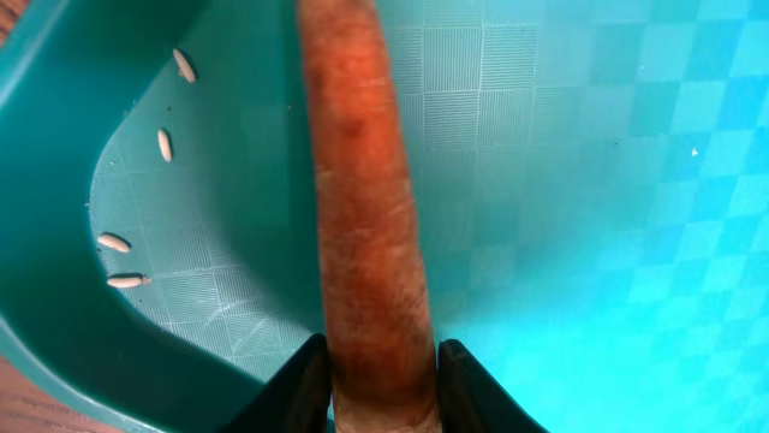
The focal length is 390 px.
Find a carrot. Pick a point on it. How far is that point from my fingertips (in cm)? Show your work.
Where the fingertips would meet: at (382, 355), depth ~ 9.5 cm
Carrot: at (373, 266), depth ~ 7.7 cm
Ahead = object depth - fingertip depth = 7.7 - 9.5 = -1.8 cm
Right of the fingertips ~ -0.2 cm
Down from the fingertips ~ -2.4 cm
Total distance = sqrt(ahead**2 + right**2 + down**2) = sqrt((-1.8)**2 + (-0.2)**2 + (-2.4)**2) = 3.0 cm
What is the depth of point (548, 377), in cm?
12.2
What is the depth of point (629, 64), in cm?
8.9
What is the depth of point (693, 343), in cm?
12.8
